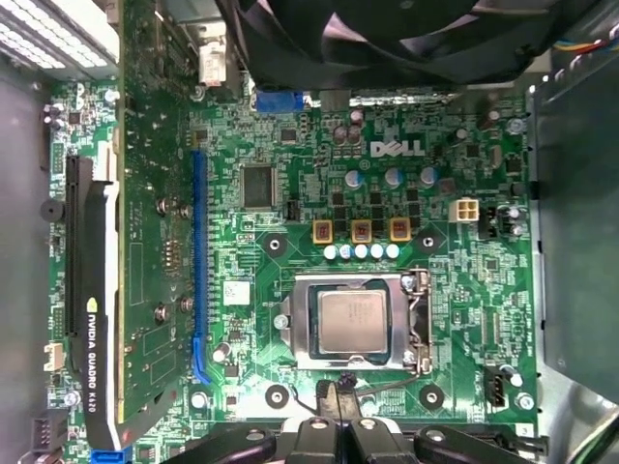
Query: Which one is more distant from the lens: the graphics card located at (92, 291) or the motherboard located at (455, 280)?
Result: The motherboard.
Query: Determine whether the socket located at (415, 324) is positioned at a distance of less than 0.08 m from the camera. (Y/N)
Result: N
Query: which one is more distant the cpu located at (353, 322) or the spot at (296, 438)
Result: The cpu located at (353, 322), by depth.
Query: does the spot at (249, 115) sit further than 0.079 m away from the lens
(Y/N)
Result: Y
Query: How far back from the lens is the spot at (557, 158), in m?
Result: The depth is 0.177 m.
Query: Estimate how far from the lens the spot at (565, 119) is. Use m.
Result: The depth is 0.170 m.
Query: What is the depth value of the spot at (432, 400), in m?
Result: It's about 0.185 m away.
